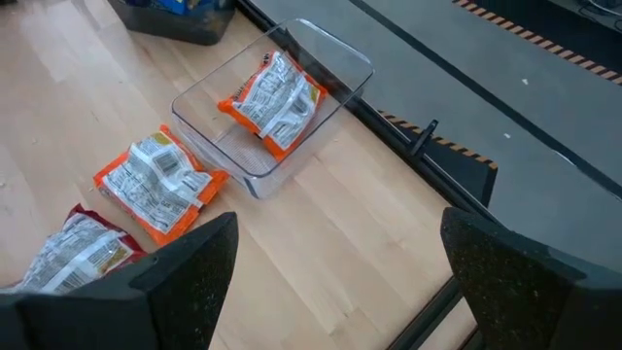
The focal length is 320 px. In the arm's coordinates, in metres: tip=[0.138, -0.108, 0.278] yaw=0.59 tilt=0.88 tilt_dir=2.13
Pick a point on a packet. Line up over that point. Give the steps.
Packet: at (273, 105)
Spot straight below the gripper: (308, 316)
Offset right in the picture: about -0.053 m
Offset up in the picture: about 0.262 m
Picture right, in the arm's axes = (cos(yaw), sin(yaw)) = (cos(0.59), sin(0.59)) = (0.831, 0.556)
Picture up, in the arm's axes = (-sin(yaw), cos(yaw)) = (-0.556, 0.831)
Move = offset right * picture right + offset up * picture up = -0.053 * (0.831, 0.556) + 0.262 * (-0.556, 0.831) = (-0.190, 0.188) m
Target = tip + move = (0.138, -0.108) + (-0.190, 0.188) = (-0.052, 0.080) m
Length of the move = sqrt((-0.190)^2 + 0.188^2) = 0.267 m
Already lined up (within 0.02 m)? 0.267 >= 0.02, so no
